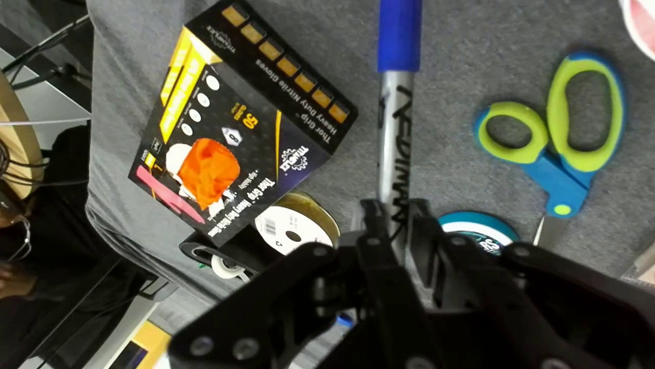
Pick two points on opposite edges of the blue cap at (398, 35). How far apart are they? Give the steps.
Actual size: about 1.6 cm
Opposite edges: (379, 35), (420, 37)
Size in the image = sqrt((420 - 379)^2 + (37 - 35)^2) = 41 px
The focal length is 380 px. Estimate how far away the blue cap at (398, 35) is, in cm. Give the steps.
Depth = focal length * actual size / size in the image = 380 * 1.6 / 41 = 14.8 cm
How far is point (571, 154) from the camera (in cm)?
24.5
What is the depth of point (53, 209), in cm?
86.1
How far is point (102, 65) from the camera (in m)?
0.397
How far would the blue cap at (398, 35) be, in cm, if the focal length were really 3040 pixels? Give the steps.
Depth = focal length * actual size / size in the image = 3040 * 1.6 / 41 = 118.6 cm
